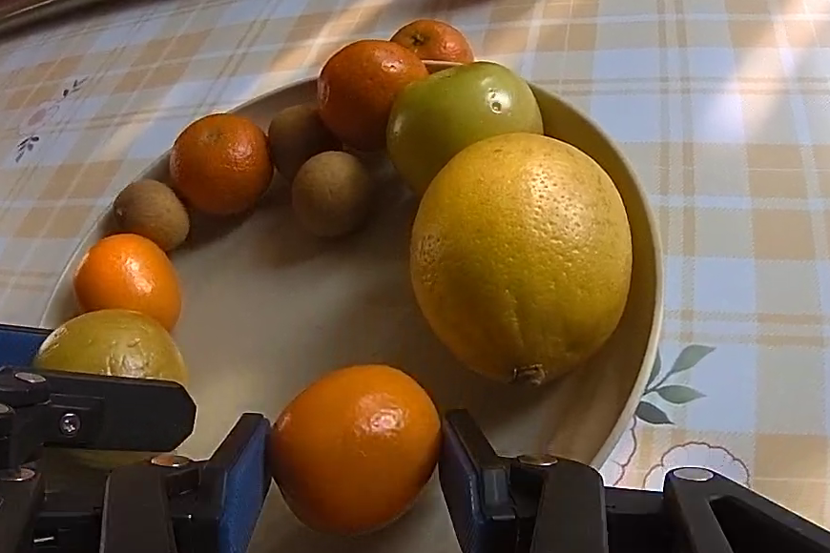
If image x increased to the left instead, would the x of the large yellow citrus seen at (522, 255) minus the x of the orange seen at (358, 445) be negative or positive?

negative

Does nudging the yellow-green citrus seen at (110, 350) on its left side, as the camera sees it, move it closer or farther, relative to the orange seen at (358, 445)?

closer

To put a marker next to the large yellow citrus seen at (522, 255) on the side farthest from the yellow-green citrus seen at (110, 350), should it go on the left or right of the large yellow citrus seen at (522, 255) in the photo?

right

Reading the photo row by row from the top, which of the orange seen at (358, 445) or the large yellow citrus seen at (522, 255) would you reach first?

the large yellow citrus

